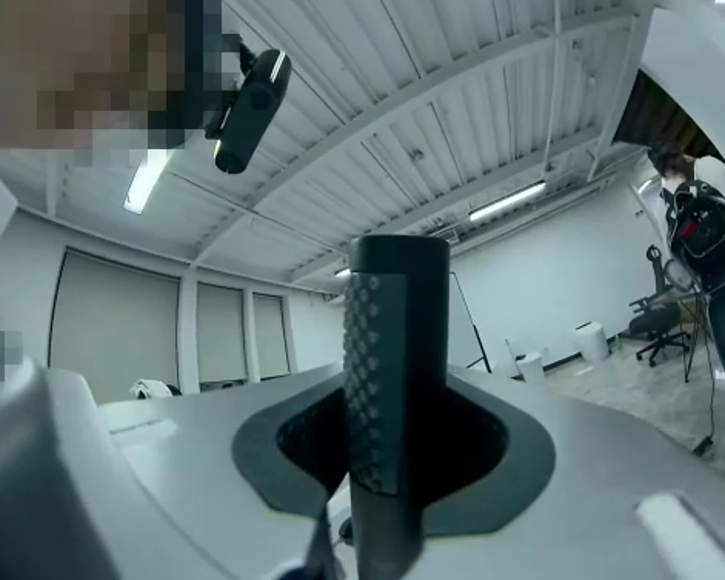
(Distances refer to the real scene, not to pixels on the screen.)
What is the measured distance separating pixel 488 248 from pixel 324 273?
10.001ft

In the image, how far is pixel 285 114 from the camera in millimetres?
1486

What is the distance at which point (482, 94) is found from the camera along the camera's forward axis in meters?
1.424

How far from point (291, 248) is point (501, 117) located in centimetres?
321.6

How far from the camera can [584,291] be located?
276.1 cm

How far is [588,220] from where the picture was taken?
2.711 m

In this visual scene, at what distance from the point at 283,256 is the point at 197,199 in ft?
5.369

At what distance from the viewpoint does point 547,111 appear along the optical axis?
5.059ft

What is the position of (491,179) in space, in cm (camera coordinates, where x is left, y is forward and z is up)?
(-163.6, 245.7, 139.6)

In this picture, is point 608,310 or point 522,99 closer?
point 522,99

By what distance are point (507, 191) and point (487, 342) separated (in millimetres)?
2512

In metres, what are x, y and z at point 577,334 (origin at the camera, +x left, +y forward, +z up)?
(-3.124, 2.605, -0.802)

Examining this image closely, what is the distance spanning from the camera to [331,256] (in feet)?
12.265

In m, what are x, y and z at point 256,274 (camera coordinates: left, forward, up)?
(1.728, 3.721, 0.215)

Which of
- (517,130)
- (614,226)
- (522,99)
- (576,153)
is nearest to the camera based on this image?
(522,99)

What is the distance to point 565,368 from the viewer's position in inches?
107.11

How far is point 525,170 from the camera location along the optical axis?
7.287 ft

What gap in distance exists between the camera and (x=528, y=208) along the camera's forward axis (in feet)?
10.467

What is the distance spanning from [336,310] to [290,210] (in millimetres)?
2928

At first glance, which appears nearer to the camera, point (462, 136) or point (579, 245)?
point (462, 136)

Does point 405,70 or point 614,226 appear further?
point 614,226

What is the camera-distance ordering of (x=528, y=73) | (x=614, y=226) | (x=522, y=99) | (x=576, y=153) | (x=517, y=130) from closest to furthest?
(x=528, y=73), (x=522, y=99), (x=517, y=130), (x=576, y=153), (x=614, y=226)

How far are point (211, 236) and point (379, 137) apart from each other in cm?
230.3
